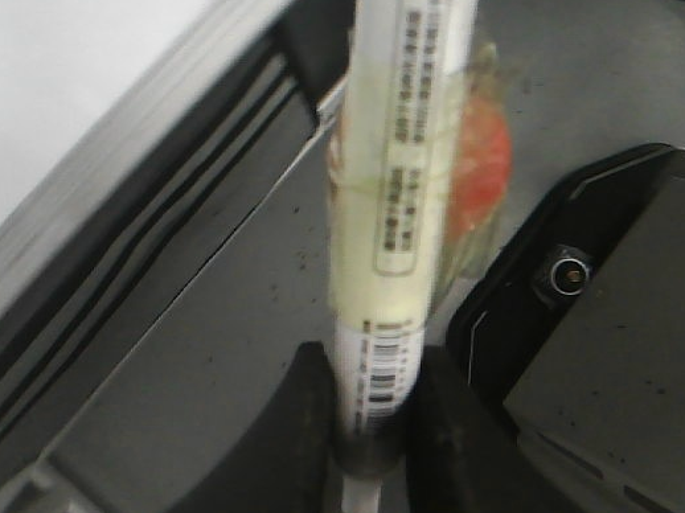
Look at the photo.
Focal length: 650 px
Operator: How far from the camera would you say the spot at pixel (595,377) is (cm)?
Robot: 72.0 centimeters
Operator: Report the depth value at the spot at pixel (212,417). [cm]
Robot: 105.5 centimeters
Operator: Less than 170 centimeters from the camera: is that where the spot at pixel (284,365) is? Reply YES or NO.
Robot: YES
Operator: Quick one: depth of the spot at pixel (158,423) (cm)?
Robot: 105.7 centimeters
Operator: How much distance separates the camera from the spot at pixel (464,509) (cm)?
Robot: 7.2 centimeters
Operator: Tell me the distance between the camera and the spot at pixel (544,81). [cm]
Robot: 101.9 centimeters
